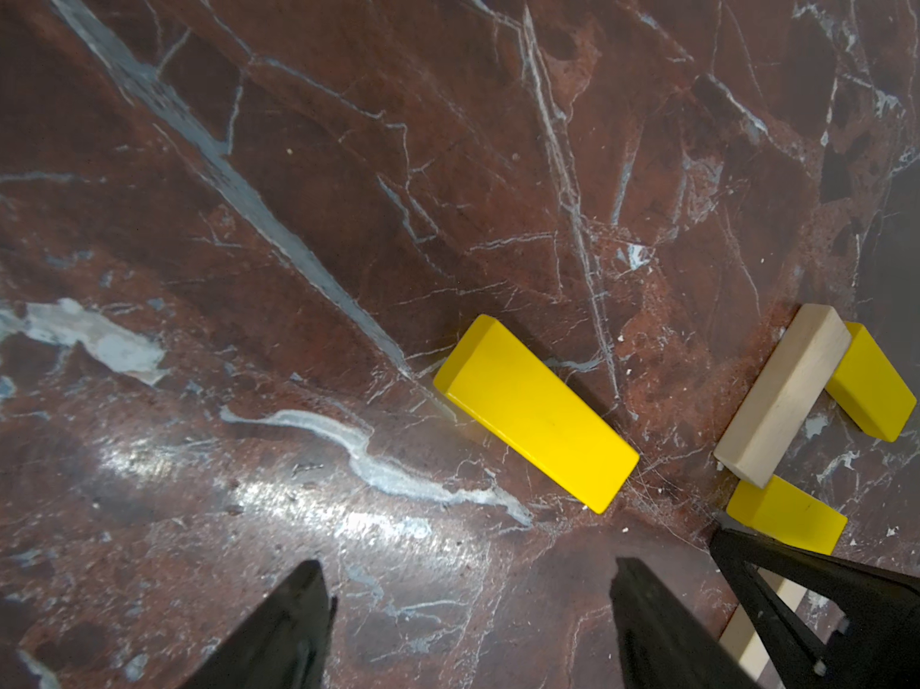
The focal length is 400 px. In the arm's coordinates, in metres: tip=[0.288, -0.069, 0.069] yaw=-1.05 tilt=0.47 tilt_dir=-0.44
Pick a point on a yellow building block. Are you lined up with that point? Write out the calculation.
Yellow building block: at (494, 377)
Going straight down, the gripper lands at: (410, 466)
Error right in the picture ~ 0.026 m
Error up in the picture ~ 0.033 m
Picture right, in the arm's axes = (cos(yaw), sin(yaw)) = (cos(-1.05), sin(-1.05)) = (0.498, -0.867)
Picture up, in the arm's axes = (-sin(yaw), cos(yaw)) = (0.867, 0.498)
Move = error right * picture right + error up * picture up = 0.026 * (0.498, -0.867) + 0.033 * (0.867, 0.498) = (0.042, -0.006) m
New position = tip + move = (0.288, -0.069) + (0.042, -0.006) = (0.330, -0.075) m
Distance to move = sqrt(0.042**2 + (-0.006)**2) = 0.042 m
Lined up (within 0.02 m)? 0.042 >= 0.02, so no
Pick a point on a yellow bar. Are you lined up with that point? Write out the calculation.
Yellow bar: at (775, 510)
Going straight down, the gripper lands at: (410, 466)
Error right in the picture ~ 0.195 m
Error up in the picture ~ -0.054 m
Picture right, in the arm's axes = (cos(yaw), sin(yaw)) = (cos(-1.05), sin(-1.05)) = (0.498, -0.867)
Picture up, in the arm's axes = (-sin(yaw), cos(yaw)) = (0.867, 0.498)
Move = error right * picture right + error up * picture up = 0.195 * (0.498, -0.867) + (-0.054) * (0.867, 0.498) = (0.050, -0.196) m
New position = tip + move = (0.288, -0.069) + (0.050, -0.196) = (0.338, -0.265) m
Distance to move = sqrt(0.050**2 + (-0.196)**2) = 0.202 m
Lined up (within 0.02 m)? 0.202 >= 0.02, so no
